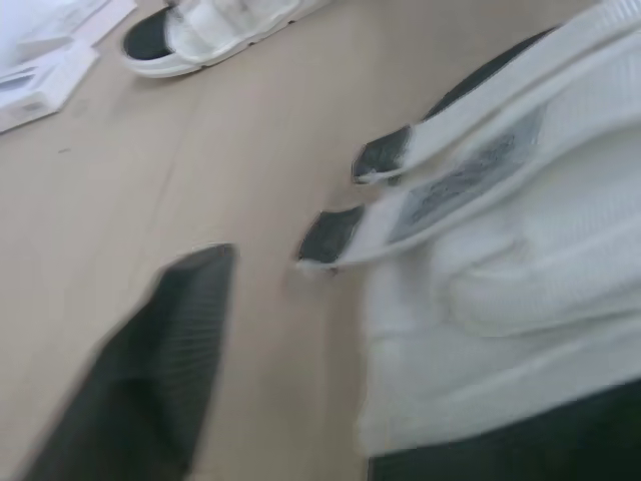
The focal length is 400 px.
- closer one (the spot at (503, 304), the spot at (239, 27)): spot at (503, 304)
